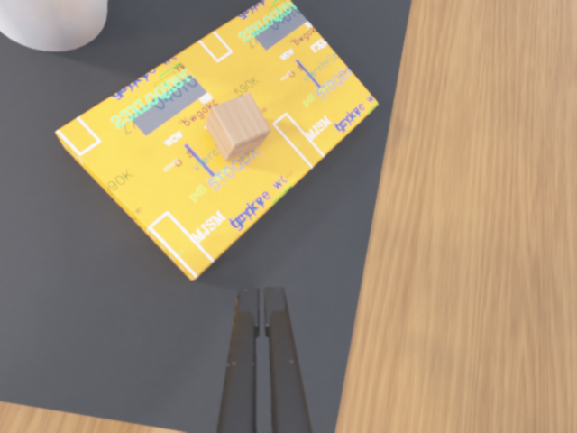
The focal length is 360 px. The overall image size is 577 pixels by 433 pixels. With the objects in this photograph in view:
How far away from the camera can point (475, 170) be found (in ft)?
0.89

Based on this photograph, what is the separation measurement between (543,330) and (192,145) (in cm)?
27.1

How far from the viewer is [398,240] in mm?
235

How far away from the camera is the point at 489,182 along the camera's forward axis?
27.4cm

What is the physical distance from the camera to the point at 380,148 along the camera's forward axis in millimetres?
243

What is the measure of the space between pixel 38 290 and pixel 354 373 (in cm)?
16.8

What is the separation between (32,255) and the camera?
160mm

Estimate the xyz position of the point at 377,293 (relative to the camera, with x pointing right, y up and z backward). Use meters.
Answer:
(0.054, -0.047, -0.222)

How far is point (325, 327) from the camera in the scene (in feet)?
0.67

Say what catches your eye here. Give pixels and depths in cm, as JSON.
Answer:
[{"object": "box", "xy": [180, 153], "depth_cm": 17.3}, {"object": "block", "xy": [237, 126], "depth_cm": 16.4}]

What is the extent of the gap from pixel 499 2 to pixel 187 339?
1.217ft

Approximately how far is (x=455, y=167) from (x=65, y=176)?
0.25m

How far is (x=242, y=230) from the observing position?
0.580 feet

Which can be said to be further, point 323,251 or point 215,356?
point 323,251

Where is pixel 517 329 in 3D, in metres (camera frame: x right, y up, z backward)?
(0.158, -0.078, -0.256)

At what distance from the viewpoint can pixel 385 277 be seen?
0.23 m
